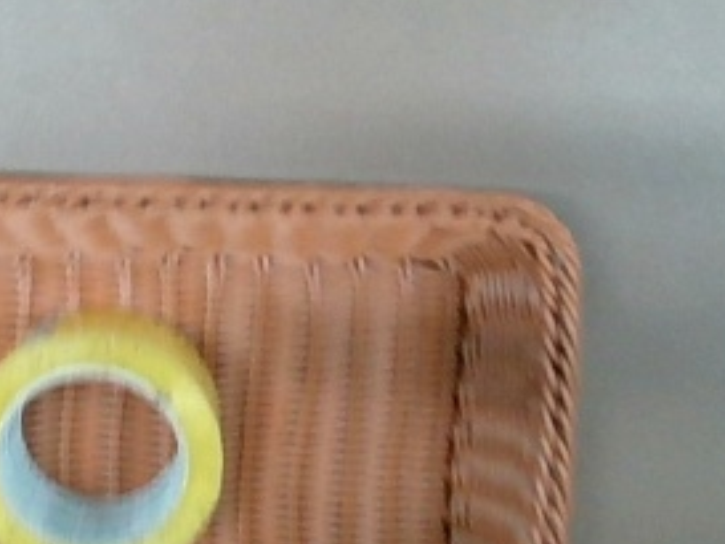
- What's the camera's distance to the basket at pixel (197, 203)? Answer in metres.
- approximately 0.412 m
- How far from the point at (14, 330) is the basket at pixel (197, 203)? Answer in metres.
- approximately 0.122 m
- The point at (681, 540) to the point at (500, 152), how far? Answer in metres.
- approximately 0.215 m
